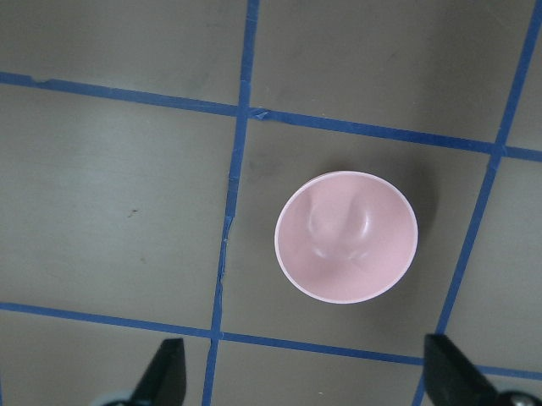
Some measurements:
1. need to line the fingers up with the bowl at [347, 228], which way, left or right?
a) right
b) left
a
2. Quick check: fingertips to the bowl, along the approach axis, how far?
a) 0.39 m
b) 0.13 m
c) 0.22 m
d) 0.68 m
c
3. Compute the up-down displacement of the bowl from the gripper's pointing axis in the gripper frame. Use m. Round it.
up 0.01 m
